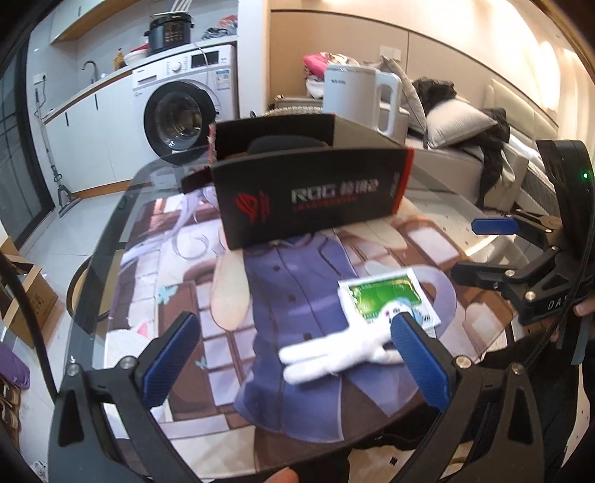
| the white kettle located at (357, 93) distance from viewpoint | 16.1 in |
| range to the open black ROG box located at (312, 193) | 9.4 in |
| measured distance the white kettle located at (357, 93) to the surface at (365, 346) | 19.4 in |
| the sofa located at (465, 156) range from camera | 39.1 in |
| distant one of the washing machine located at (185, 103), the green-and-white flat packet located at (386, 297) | The washing machine |
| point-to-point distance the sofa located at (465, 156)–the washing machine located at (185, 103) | 62.8 in |
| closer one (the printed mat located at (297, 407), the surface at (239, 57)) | The printed mat located at (297, 407) |
